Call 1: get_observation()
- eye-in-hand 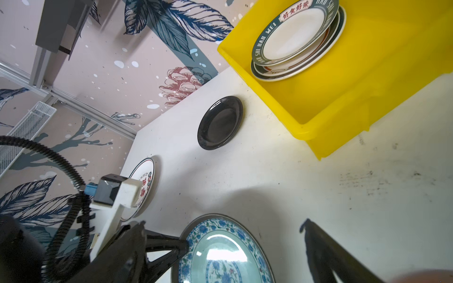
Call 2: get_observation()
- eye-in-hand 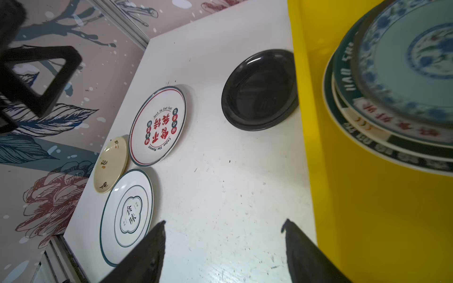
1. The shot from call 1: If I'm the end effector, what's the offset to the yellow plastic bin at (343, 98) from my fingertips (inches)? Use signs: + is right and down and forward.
(4.6, -2.0, 3.6)
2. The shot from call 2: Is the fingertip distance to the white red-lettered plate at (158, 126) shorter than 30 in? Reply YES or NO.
YES
